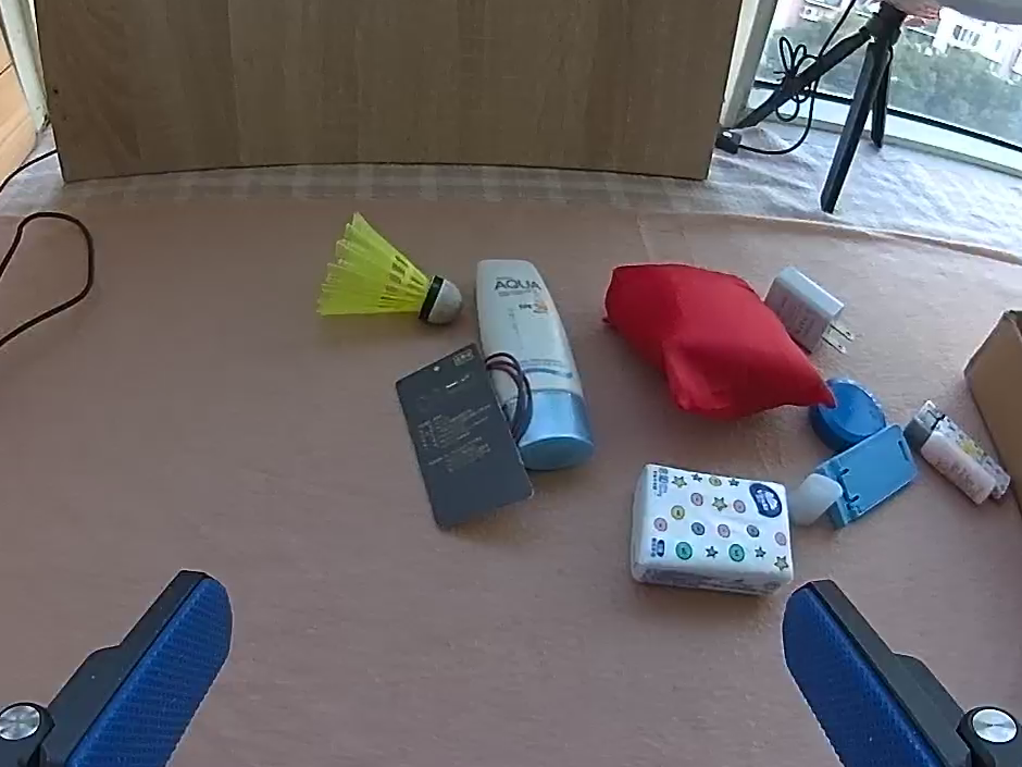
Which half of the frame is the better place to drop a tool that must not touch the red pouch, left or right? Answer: left
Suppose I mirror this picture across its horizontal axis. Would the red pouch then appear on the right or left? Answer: right
